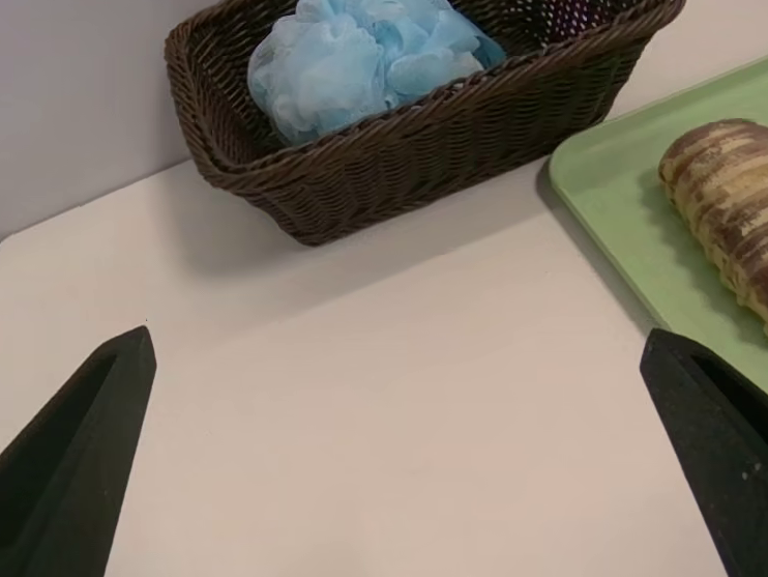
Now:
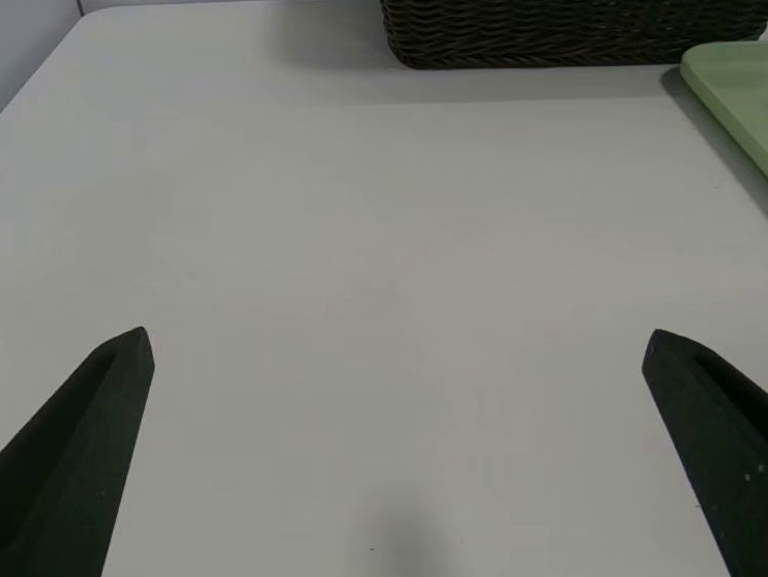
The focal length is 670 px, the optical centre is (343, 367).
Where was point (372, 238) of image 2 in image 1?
[343, 507]
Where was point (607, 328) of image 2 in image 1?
[560, 560]
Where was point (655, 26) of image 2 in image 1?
[515, 140]
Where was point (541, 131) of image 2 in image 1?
[448, 305]
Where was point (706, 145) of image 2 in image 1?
[594, 277]
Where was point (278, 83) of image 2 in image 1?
[197, 309]
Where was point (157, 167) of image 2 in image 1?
[133, 467]
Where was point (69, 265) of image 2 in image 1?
out of view
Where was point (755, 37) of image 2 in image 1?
[605, 118]
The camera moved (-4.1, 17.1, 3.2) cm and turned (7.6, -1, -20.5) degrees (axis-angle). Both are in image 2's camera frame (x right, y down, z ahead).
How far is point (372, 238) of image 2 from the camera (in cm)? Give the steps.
Match in image 1: (343, 507)
Lens distortion: small
Without the rotation = (343, 507) rotated by (-7.6, 1, 20.5) degrees = (288, 594)
Disparity in y = 594 - 238 = 356 px
Pixels from centre = 594 - 367 = 227 px
Depth = (focal length * move down - pixels from centre * move ahead) / disparity = (670 * 17.1 - 227 * 3.2) / 356 = (11457 - 726.4) / 356 = 10730.6 / 356 = 30.1 cm
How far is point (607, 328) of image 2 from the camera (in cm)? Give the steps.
Match in image 1: (560, 560)
Lens distortion: small
Without the rotation = (560, 560) rotated by (-7.6, 1, 20.5) degrees = (482, 732)
Disparity in y = 732 - 328 = 404 px
Pixels from centre = 732 - 367 = 365 px
Depth = (focal length * move down - pixels from centre * move ahead) / disparity = (670 * 17.1 - 365 * 3.2) / 404 = (11457 - 1168) / 404 = 10289 / 404 = 25.5 cm
